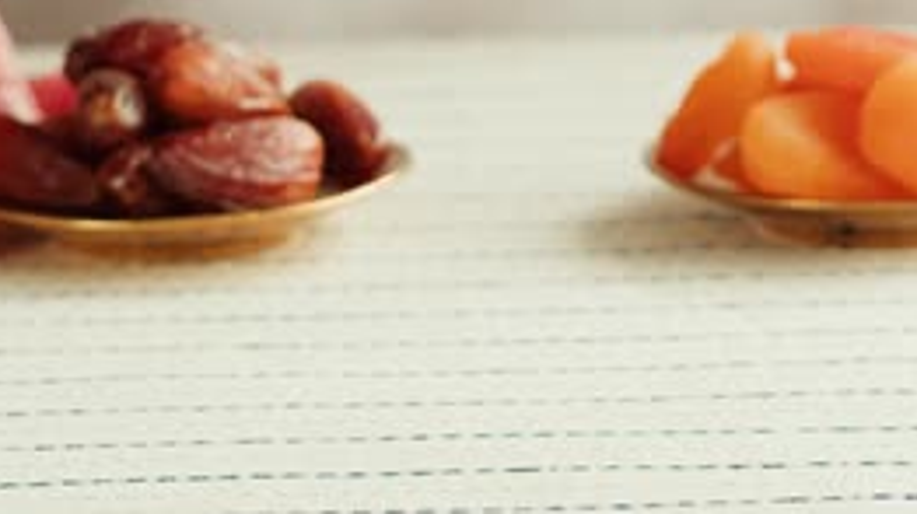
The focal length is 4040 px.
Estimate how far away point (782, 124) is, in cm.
97.3
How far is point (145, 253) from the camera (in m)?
0.985
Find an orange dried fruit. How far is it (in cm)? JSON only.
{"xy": [810, 148], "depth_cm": 96.9}
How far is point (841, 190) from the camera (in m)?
0.971
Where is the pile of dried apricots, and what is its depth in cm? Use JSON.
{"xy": [883, 120], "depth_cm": 96.1}
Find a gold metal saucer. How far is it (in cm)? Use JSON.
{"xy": [887, 211], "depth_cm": 95.9}
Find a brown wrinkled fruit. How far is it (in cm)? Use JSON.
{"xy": [239, 162], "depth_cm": 96.1}
